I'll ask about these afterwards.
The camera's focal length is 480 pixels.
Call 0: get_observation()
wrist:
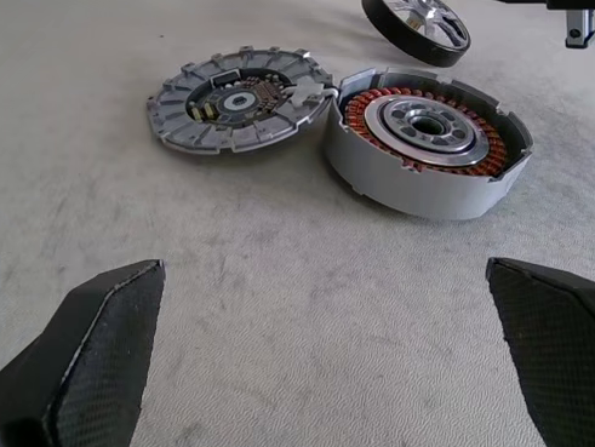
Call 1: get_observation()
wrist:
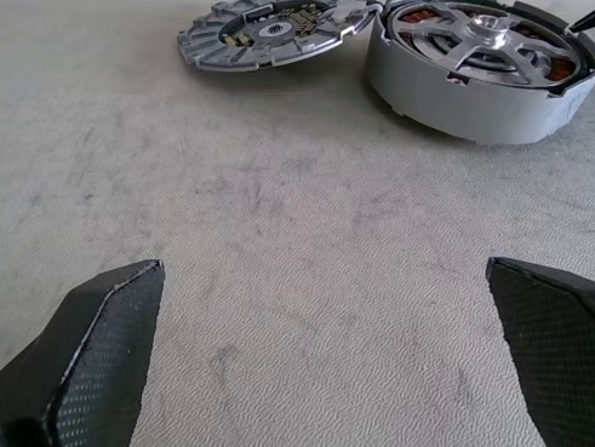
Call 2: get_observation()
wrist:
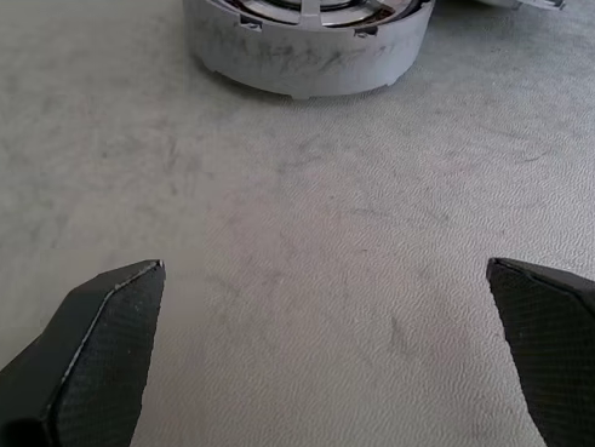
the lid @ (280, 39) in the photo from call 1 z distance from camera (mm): 214
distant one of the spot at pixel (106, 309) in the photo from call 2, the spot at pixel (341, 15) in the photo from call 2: spot at pixel (341, 15) in the photo from call 2
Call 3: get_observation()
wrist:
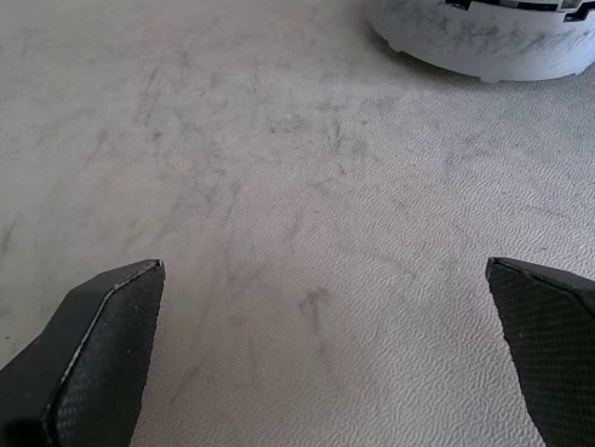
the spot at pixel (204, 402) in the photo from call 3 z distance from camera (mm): 92
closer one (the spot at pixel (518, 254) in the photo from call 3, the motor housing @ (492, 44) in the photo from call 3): spot at pixel (518, 254) in the photo from call 3
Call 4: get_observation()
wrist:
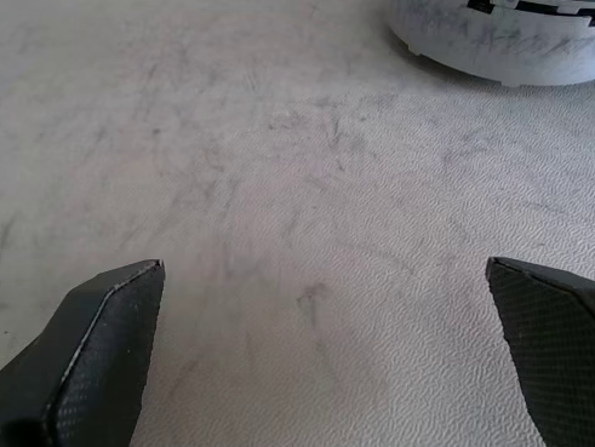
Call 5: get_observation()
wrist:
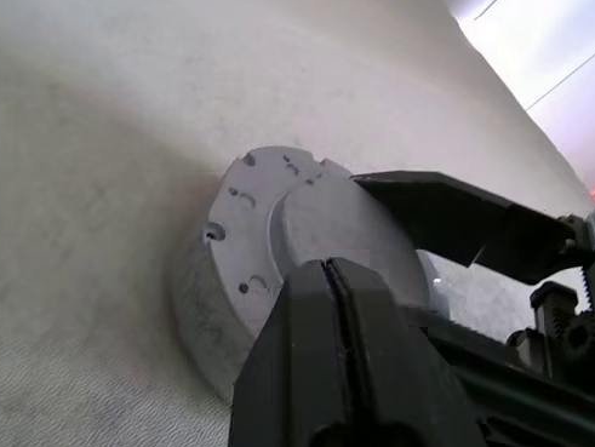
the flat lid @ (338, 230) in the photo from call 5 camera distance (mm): 146
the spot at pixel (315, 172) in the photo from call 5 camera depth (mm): 168
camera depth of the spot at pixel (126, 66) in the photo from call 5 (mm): 197
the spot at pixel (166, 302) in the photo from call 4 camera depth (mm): 106
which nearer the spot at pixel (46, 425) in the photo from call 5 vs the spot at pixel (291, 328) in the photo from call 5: spot at pixel (291, 328) in the photo from call 5
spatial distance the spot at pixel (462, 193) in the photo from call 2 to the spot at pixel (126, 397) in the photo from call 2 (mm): 110
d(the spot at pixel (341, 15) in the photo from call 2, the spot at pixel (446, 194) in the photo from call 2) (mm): 72
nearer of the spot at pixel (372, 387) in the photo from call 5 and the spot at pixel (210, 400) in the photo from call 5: spot at pixel (372, 387) in the photo from call 5
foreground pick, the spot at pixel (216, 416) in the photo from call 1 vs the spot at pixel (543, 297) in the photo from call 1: spot at pixel (543, 297) in the photo from call 1
